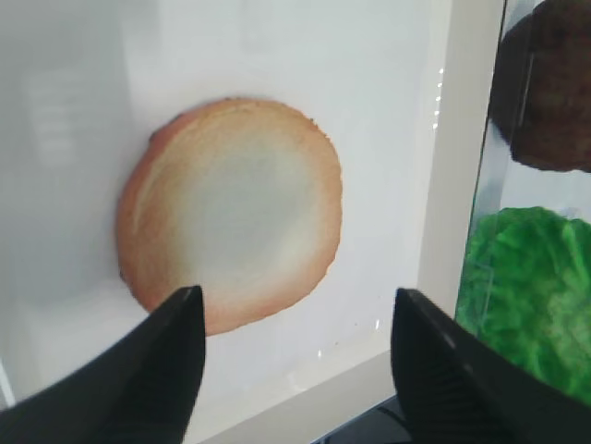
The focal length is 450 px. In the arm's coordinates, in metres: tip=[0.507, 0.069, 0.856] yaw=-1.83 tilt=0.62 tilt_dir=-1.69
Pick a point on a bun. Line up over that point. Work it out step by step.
Bun: at (228, 210)
Where the gripper would land: (207, 241)
Gap right in the picture ~ 0.010 m
Gap up in the picture ~ 0.011 m
Picture right, in the arm's axes = (cos(yaw), sin(yaw)) = (cos(-1.83), sin(-1.83)) = (-0.256, -0.967)
Picture up, in the arm's axes = (-sin(yaw), cos(yaw)) = (0.967, -0.256)
Move = gap right * picture right + gap up * picture up = 0.010 * (-0.256, -0.967) + 0.011 * (0.967, -0.256) = (0.008, -0.012) m
New position = tip + move = (0.507, 0.069) + (0.008, -0.012) = (0.515, 0.057) m
Distance to move = sqrt(0.008**2 + (-0.012)**2) = 0.014 m
Lined up to begin with (within 0.02 m)? 0.014 < 0.02, so yes
